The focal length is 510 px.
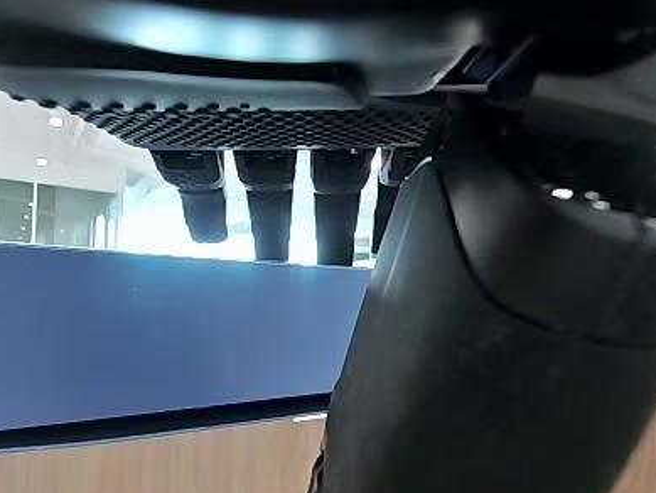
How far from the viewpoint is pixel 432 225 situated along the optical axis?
61 millimetres

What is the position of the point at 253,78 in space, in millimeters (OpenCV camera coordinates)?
(-9, -20, 60)

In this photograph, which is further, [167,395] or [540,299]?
[167,395]

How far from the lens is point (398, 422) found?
2.66 inches

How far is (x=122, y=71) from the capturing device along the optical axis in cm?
5.9

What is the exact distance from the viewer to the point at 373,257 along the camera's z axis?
0.464ft

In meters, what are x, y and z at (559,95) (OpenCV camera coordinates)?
(0.024, -0.016, 0.054)

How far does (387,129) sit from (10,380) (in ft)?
0.28

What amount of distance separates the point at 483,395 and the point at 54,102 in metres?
0.07

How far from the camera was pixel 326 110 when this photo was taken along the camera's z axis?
0.236 ft

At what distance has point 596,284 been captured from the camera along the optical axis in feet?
0.19

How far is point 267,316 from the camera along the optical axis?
12.7 centimetres

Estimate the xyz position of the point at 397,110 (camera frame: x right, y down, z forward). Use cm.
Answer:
(1.1, -2.1, 8.0)

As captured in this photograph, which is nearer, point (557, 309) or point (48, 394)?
point (557, 309)

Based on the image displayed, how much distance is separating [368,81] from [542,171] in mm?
22

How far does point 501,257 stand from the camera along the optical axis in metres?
0.06

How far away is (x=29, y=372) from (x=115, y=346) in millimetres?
16

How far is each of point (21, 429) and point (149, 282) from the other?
0.120 ft

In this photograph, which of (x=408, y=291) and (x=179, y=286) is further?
(x=179, y=286)

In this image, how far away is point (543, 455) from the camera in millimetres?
67

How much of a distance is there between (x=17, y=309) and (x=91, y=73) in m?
0.06
